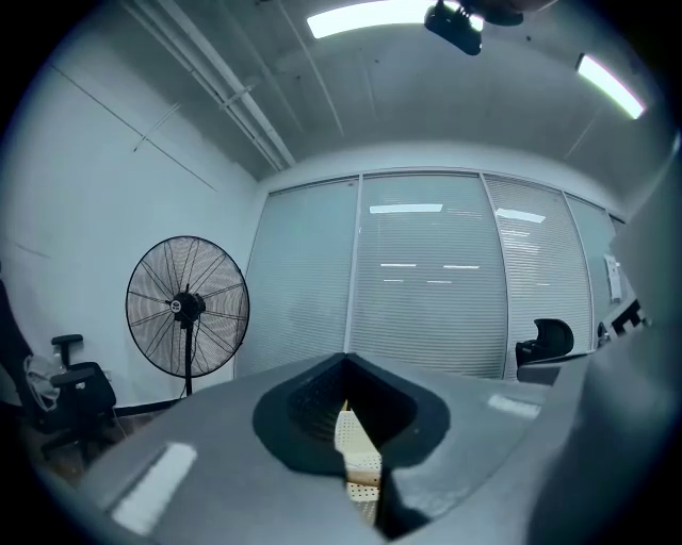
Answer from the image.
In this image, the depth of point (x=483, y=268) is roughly 85.7 cm.
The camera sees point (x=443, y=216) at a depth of 101.4 cm.
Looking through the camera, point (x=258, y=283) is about 131.8 cm away.
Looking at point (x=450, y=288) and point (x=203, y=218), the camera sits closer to point (x=450, y=288).
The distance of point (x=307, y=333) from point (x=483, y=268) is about 127.6 cm.
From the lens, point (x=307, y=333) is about 108.2 cm away.
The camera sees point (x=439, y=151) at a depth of 112.5 cm.
